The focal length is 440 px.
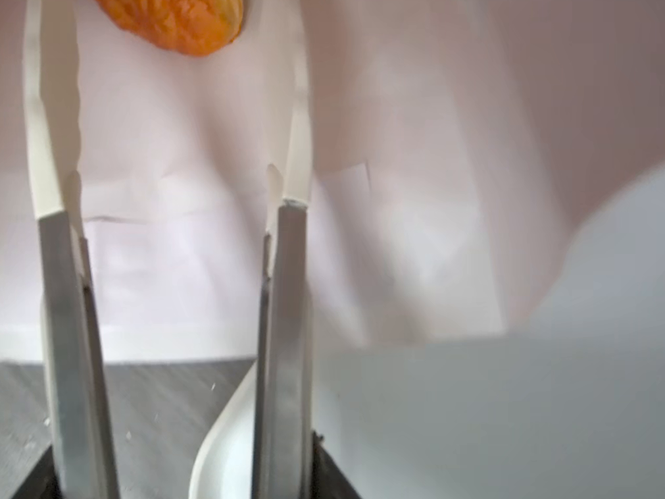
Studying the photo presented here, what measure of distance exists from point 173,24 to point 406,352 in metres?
0.149

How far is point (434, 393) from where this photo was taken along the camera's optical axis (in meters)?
0.182

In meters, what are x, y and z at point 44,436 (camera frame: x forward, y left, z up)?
(0.165, 0.118, -0.075)

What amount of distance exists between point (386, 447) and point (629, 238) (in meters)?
0.109

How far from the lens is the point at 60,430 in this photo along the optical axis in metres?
0.071

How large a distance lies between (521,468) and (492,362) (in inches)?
1.24

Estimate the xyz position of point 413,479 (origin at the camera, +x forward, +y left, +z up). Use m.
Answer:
(0.177, -0.024, -0.074)

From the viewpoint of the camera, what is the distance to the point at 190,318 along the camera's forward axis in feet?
0.582

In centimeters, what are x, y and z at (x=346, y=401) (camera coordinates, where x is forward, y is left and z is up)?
(17.8, -0.3, -5.2)

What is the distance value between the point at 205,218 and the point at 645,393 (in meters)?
0.157

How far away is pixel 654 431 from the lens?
0.611 feet

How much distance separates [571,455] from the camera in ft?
0.599

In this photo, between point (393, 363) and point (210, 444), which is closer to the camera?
point (210, 444)

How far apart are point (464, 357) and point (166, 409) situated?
113 mm

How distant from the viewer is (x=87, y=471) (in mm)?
71

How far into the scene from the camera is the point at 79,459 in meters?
0.070

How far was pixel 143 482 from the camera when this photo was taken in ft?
0.549

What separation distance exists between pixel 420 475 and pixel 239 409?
0.212 ft

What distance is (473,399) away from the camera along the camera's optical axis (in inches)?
7.19

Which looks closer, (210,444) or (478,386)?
(210,444)
